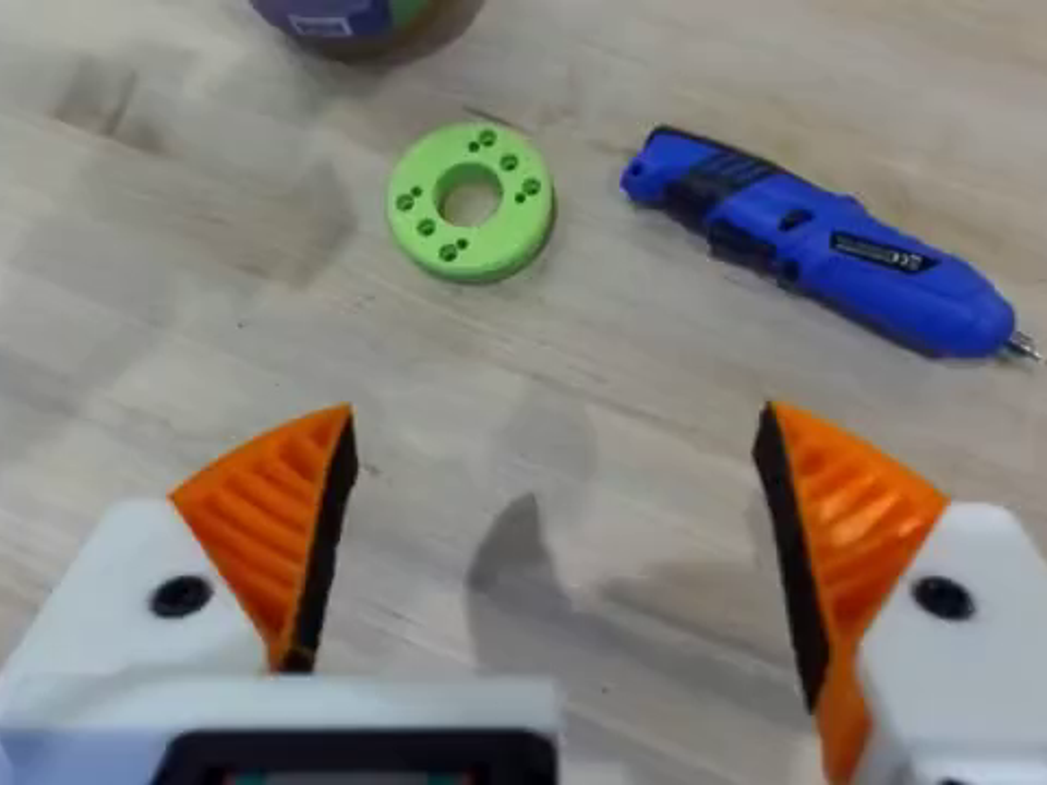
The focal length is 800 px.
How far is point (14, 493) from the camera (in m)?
0.431
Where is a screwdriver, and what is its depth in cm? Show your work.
Location: (781, 227)
Edges: (637, 155), (1038, 348)
Size in the image = sqrt((1038 - 637)^2 + (348 - 155)^2) = 445 px
Real size ≈ 23.1 cm
Depth = focal length * real size / size in the image = 800 * 23.1 / 445 = 41.5 cm
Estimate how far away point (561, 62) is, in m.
0.467
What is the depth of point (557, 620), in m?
0.400
